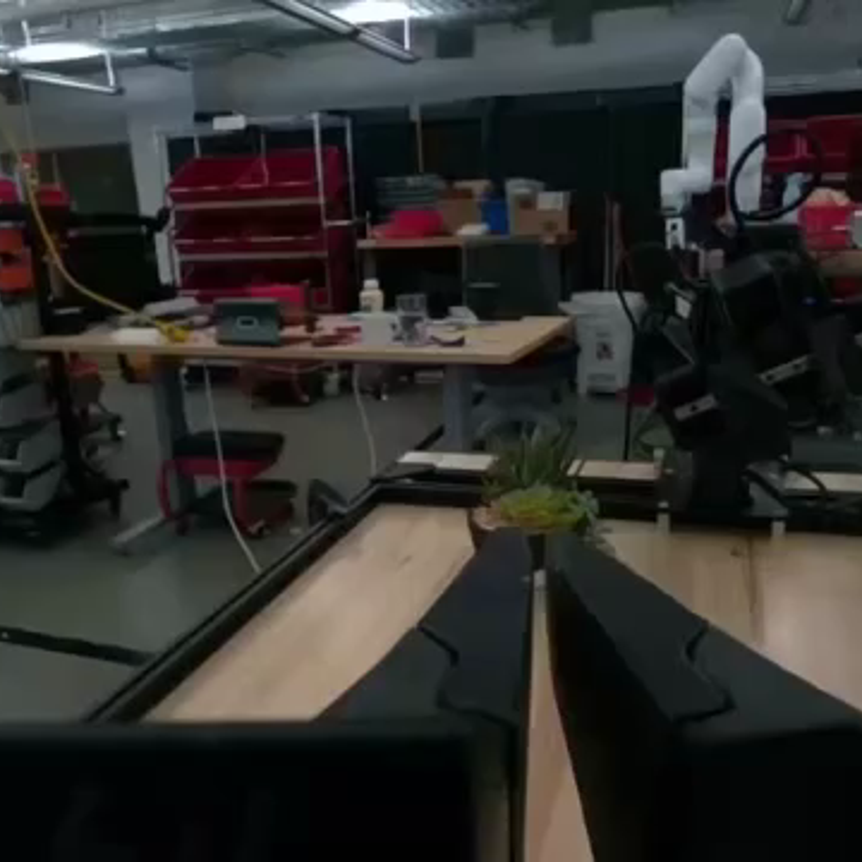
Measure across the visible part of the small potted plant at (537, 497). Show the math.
Real size ≈ 9.8 cm
Endpoints: (470, 521), (574, 485)
Size in the image = √((574 - 470)² + (521 - 485)²) = 110 px
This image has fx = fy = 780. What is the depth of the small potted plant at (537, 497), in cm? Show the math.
Depth = focal length · real size / size in the image = 780 · 9.8 / 110 = 69.5 cm
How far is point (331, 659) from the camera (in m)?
0.572
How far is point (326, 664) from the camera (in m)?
0.565
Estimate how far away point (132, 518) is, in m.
3.280
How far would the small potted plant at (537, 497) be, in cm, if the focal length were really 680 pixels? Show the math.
Depth = focal length · real size / size in the image = 680 · 9.8 / 110 = 60.6 cm
